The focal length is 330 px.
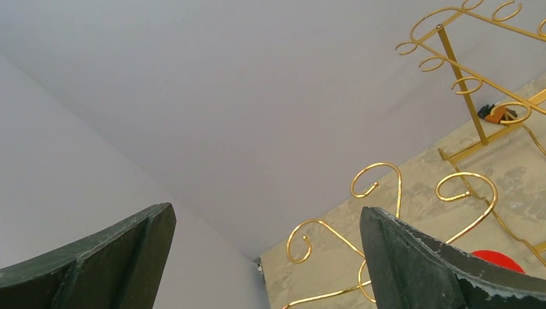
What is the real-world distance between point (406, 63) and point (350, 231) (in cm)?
38.7

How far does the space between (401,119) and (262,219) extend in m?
0.405

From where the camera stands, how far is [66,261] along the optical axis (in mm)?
84

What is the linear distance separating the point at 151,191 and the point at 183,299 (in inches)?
8.80

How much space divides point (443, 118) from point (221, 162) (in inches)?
20.48

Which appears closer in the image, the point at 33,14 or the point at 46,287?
the point at 46,287

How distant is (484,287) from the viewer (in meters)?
0.061

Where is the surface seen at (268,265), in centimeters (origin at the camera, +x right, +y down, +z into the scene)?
(-1.2, 28.0, 83.1)

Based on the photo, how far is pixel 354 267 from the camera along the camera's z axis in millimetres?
685

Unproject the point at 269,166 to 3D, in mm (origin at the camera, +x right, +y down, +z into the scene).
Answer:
(-7, 26, 738)

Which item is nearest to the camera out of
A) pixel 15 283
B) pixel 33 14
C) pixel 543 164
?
pixel 15 283

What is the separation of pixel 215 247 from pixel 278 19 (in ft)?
1.667

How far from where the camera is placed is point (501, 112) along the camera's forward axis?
28.39 inches

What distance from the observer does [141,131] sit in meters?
0.643

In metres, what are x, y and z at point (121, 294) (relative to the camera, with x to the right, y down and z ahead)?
(-0.047, 0.043, 0.102)

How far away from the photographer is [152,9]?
1.780ft

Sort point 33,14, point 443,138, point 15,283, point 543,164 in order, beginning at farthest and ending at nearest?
point 443,138, point 543,164, point 33,14, point 15,283

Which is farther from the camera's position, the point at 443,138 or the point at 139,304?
the point at 443,138

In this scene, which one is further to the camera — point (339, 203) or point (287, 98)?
point (339, 203)

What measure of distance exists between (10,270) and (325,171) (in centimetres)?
71.7

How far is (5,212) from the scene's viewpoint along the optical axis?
0.392 m

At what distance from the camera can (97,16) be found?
1.752ft

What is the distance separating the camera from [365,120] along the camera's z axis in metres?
0.719
